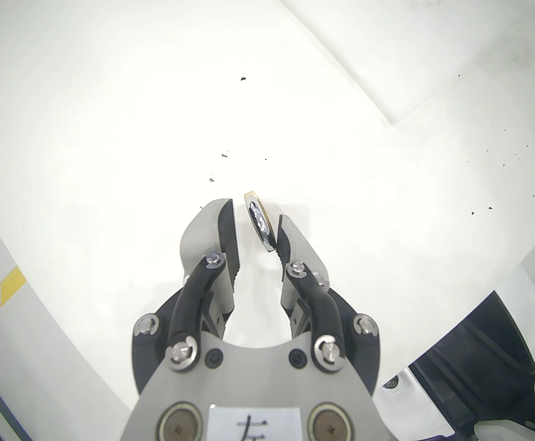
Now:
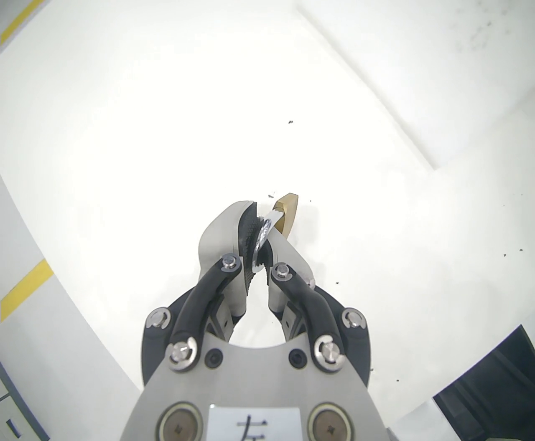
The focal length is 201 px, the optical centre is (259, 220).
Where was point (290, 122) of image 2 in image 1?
[242, 78]
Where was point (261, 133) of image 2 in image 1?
[213, 90]
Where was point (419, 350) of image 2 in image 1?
[388, 315]
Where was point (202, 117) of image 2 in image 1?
[152, 77]
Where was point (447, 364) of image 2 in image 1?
[419, 331]
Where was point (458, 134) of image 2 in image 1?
[417, 89]
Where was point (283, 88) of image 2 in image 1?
[235, 45]
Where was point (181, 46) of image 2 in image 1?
[133, 9]
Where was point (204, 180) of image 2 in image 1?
[154, 141]
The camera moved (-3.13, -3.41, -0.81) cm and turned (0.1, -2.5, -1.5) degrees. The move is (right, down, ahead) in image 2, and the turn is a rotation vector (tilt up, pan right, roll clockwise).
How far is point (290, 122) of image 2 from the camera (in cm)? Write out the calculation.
Same point in image 1: (242, 78)
Lens distortion: small
With the camera's turn undone = (242, 78) rotated by (-0.1, 2.5, 1.5) degrees = (255, 79)
Shift in y = 79 - 122 = -43 px
Pixels from centre = 79 - 220 = -141 px
Depth = (focal length · move down - pixels from centre · move ahead) / shift = (201 · (-3.41) - (-141) · (-0.81)) / (-43) = (-685.41 - 114.21) / (-43) = -799.62 / (-43) = 18.6 cm
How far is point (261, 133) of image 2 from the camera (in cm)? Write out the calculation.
Same point in image 1: (213, 90)
Lens distortion: small
With the camera's turn undone = (213, 90) rotated by (-0.1, 2.5, 1.5) degrees = (226, 91)
Shift in y = 91 - 133 = -42 px
Pixels from centre = 91 - 220 = -129 px
Depth = (focal length · move down - pixels from centre · move ahead) / shift = (201 · (-3.41) - (-129) · (-0.81)) / (-42) = (-685.41 - 104.49) / (-42) = -789.9 / (-42) = 18.8 cm
